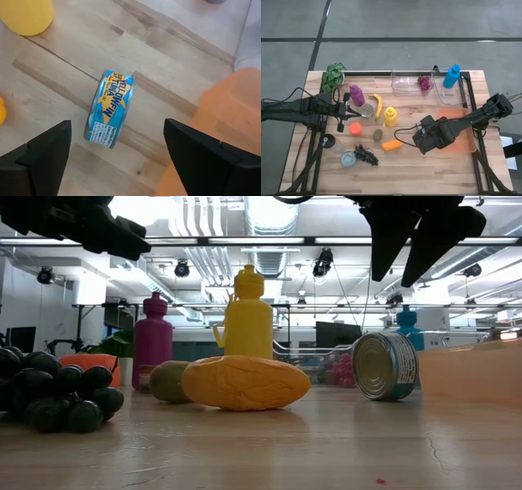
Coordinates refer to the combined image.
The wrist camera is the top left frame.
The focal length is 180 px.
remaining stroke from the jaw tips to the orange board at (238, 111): 14.2 cm.
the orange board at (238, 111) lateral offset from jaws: Right: 18.5 cm.
